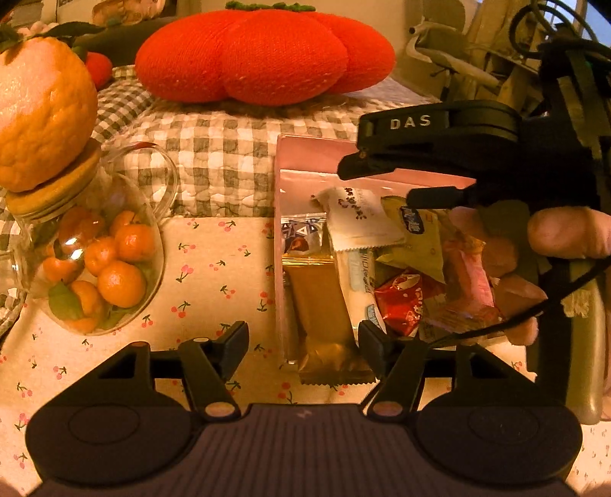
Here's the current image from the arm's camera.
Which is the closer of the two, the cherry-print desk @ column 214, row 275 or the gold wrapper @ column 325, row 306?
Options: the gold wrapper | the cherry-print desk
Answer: the gold wrapper
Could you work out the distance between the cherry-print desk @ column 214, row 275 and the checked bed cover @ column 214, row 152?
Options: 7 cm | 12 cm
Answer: 12 cm
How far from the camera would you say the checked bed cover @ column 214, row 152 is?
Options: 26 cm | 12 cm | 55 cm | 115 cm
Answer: 26 cm
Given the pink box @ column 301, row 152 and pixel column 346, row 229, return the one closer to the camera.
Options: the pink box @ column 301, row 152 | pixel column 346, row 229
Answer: pixel column 346, row 229
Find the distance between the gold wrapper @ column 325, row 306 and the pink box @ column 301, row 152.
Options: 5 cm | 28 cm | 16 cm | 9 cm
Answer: 16 cm
